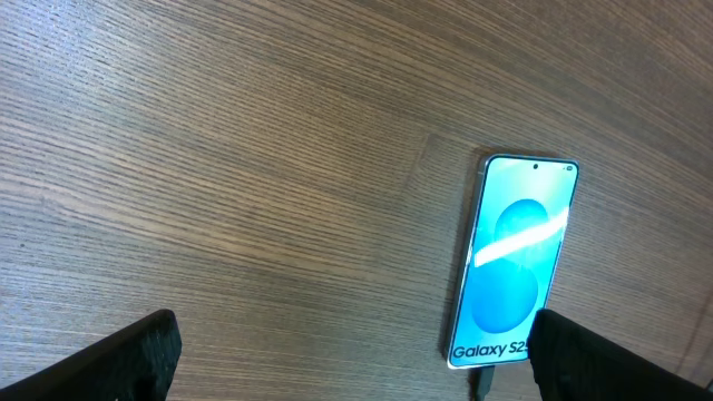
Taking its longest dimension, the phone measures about 144 millimeters.
